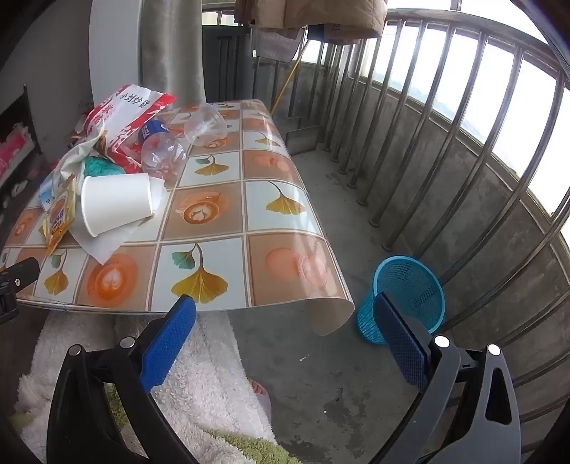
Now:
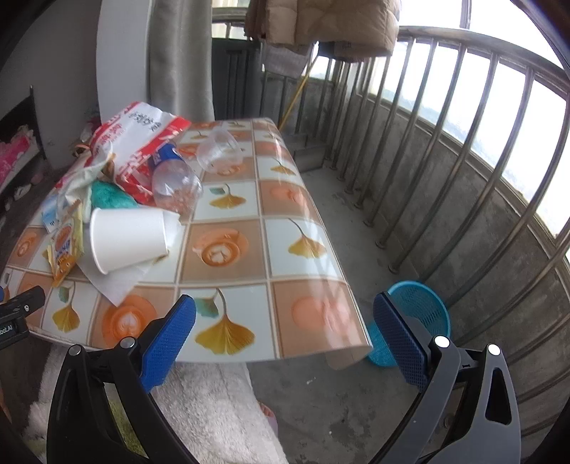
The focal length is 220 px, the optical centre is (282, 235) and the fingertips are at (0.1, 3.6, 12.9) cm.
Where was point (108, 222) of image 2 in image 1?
[98, 187]
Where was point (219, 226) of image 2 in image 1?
[202, 190]
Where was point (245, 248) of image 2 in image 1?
[225, 207]
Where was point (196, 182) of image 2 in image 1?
[180, 150]
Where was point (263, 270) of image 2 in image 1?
[240, 225]
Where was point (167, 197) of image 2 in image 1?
[154, 166]
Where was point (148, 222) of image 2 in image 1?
[135, 185]
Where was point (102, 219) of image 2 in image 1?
[92, 185]
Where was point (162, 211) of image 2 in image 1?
[148, 176]
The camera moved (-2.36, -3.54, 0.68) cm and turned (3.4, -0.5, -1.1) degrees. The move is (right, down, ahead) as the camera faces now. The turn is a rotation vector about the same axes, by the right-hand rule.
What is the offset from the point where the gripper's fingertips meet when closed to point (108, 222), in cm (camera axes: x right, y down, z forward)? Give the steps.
In image 1: (98, 187)
Lens distortion: too large to triangulate
Depth by eye ≈ 17.3 cm
Right of the camera ≈ -17.9 cm
Down from the camera ≈ -1.3 cm
From the fingertips = (right, down, depth) − fingertips = (-17.9, -1.3, 17.3) − (0.1, 3.6, 12.9) = (-18.0, -4.9, 4.4) cm
Between the fingers? no
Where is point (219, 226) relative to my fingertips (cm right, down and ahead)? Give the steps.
In image 1: (202, 190)
Lens distortion: too large to triangulate
Depth by eye ≈ 27.8 cm
Right of the camera ≈ -8.2 cm
Down from the camera ≈ -1.2 cm
From the fingertips = (right, down, depth) − fingertips = (-8.2, -1.2, 27.8) − (0.1, 3.6, 12.9) = (-8.3, -4.8, 14.9) cm
Between the fingers? no
